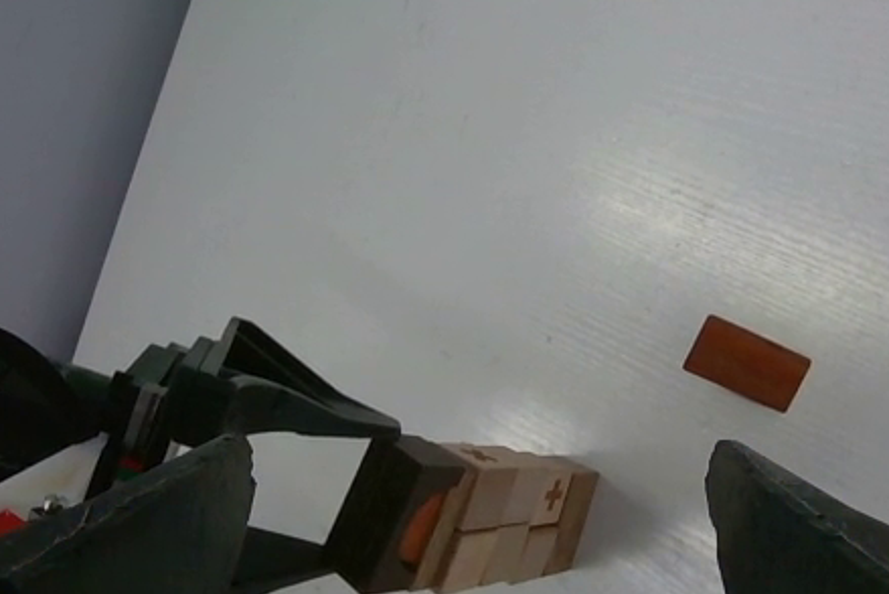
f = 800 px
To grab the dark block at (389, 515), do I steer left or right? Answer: left
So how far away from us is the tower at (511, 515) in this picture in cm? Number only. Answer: 38.1
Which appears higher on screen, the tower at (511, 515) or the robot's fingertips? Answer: the robot's fingertips
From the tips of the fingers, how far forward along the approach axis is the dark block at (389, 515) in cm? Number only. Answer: 7.4
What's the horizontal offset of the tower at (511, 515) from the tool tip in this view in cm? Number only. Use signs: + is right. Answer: 0.7
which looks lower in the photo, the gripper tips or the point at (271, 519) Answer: the point at (271, 519)
